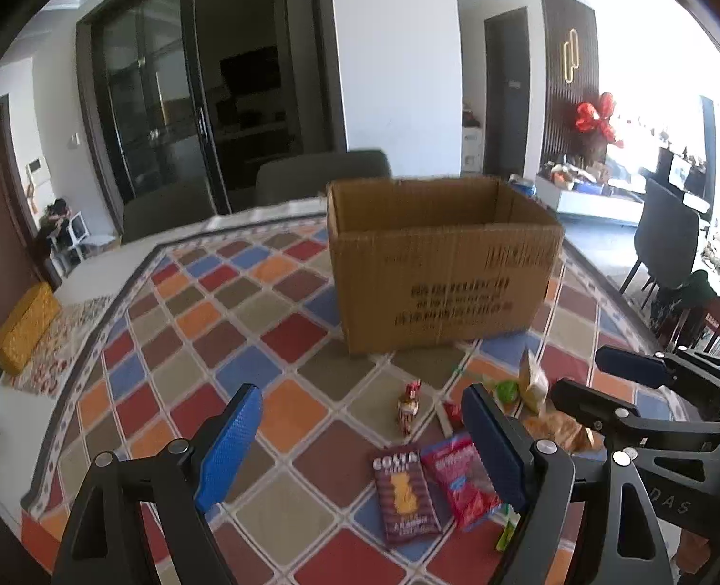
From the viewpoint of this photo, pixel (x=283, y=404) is twenty-eight centimetres away.
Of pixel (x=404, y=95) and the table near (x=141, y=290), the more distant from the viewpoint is pixel (x=404, y=95).
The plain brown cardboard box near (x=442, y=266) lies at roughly twenty-five centimetres from the camera.
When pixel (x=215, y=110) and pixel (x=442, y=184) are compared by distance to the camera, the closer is pixel (x=442, y=184).
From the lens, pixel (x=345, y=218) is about thirty-seven centimetres away.
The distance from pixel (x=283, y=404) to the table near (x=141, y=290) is forty-four centimetres.
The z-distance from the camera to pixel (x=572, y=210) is one hundred ninety-one centimetres.
